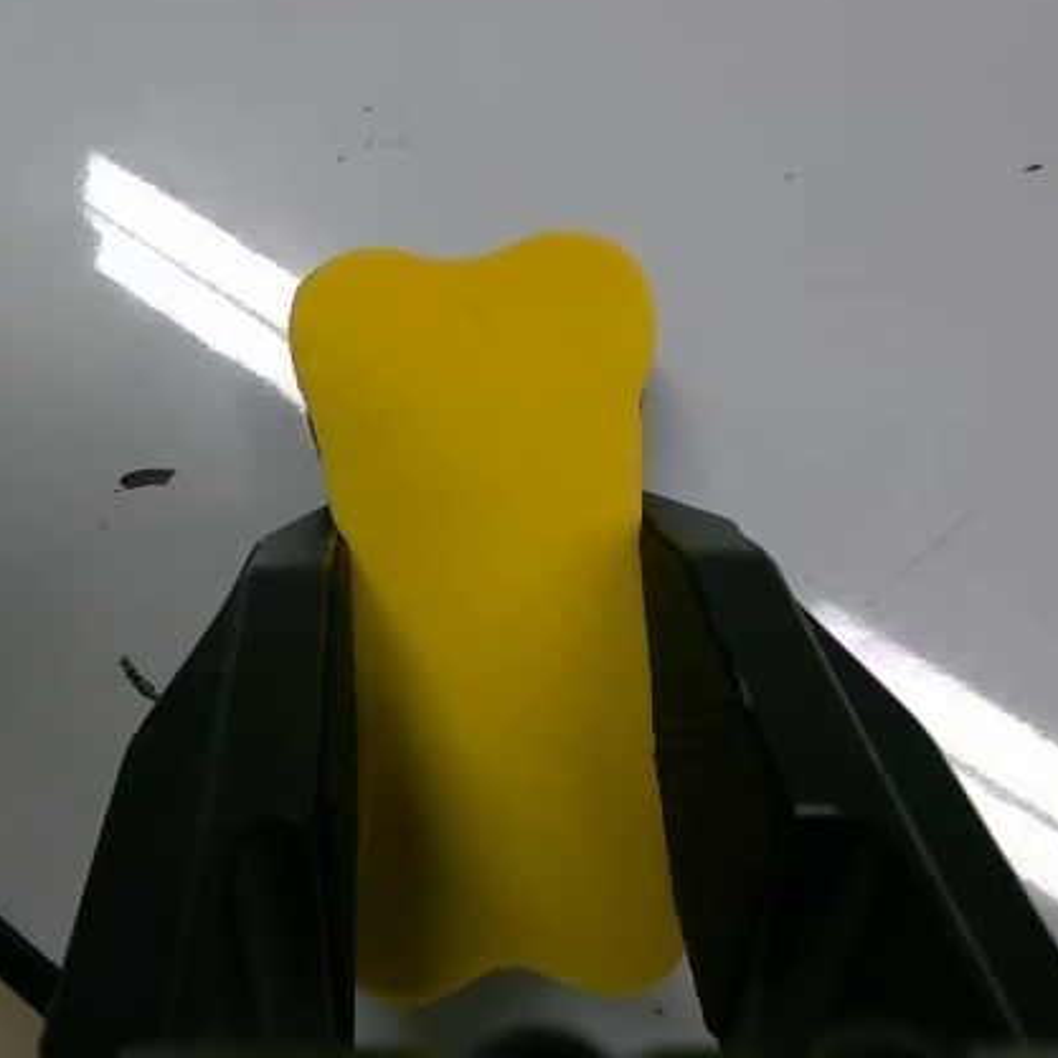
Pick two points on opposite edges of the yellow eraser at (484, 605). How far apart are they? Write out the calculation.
Physical span ≈ 6.4 cm
Opposite edges: (468, 258), (502, 968)
Span in pixels = √((502 - 468)² + (968 - 258)²) = 711 px
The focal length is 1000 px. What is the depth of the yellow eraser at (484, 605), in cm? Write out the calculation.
Depth = focal length × physical span / span in pixels = 1000 × 6.4 / 711 = 9.0 cm
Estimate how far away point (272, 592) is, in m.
0.08
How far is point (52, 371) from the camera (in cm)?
11.9
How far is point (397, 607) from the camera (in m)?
0.09
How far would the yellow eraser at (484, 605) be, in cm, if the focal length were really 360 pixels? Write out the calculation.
Depth = focal length × physical span / span in pixels = 360 × 6.4 / 711 = 3.2 cm
